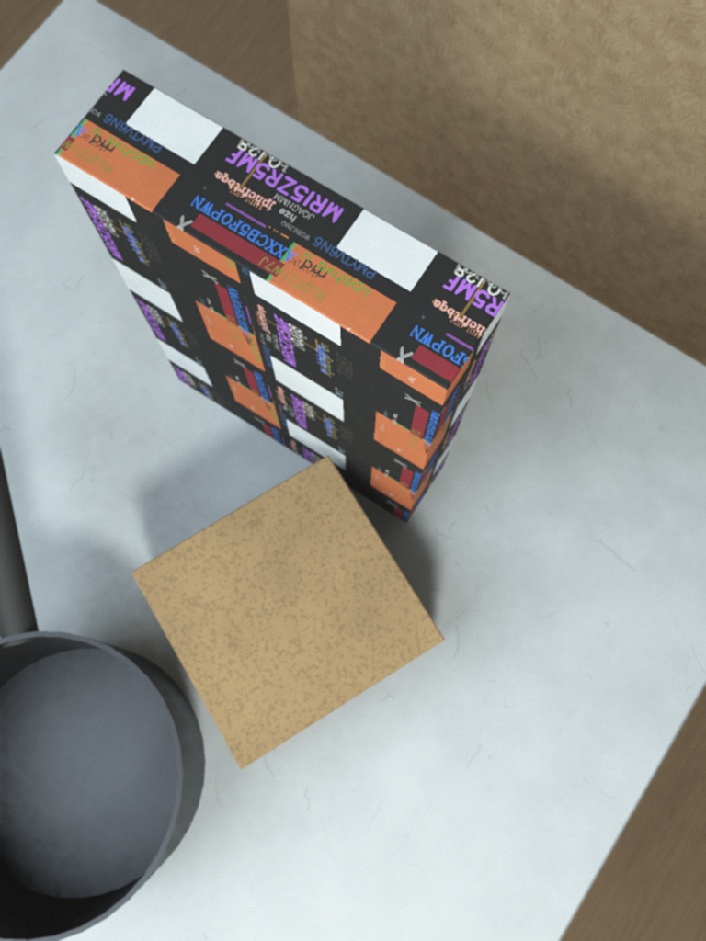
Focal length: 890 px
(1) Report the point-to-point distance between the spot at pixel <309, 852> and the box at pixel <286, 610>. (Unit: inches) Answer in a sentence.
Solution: Taking depth into account, the spot at pixel <309, 852> and the box at pixel <286, 610> are 6.8 inches apart.
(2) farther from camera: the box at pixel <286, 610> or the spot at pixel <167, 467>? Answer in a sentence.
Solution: Between the box at pixel <286, 610> and the spot at pixel <167, 467>, the more distant from the lens is the spot at pixel <167, 467>.
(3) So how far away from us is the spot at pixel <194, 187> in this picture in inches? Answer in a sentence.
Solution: The distance between the lens and the spot at pixel <194, 187> is 15.0 inches.
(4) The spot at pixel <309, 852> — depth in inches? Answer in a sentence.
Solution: The range from the camera to the spot at pixel <309, 852> is 23.0 inches.
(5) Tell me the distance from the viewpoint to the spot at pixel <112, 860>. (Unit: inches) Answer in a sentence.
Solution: The distance between the lens and the spot at pixel <112, 860> is 22.8 inches.
